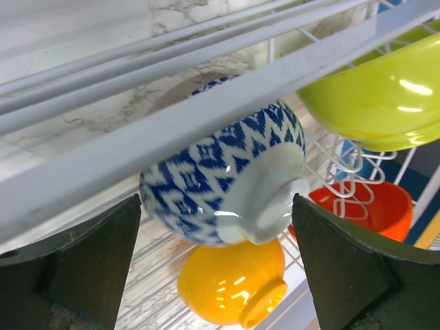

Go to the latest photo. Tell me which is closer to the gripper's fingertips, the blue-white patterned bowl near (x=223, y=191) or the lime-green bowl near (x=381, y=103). blue-white patterned bowl
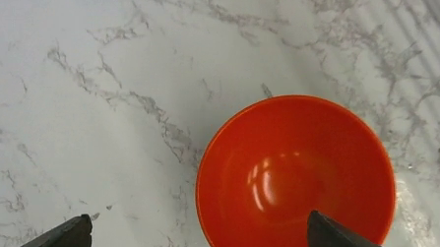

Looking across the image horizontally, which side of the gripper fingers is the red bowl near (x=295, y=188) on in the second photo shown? right
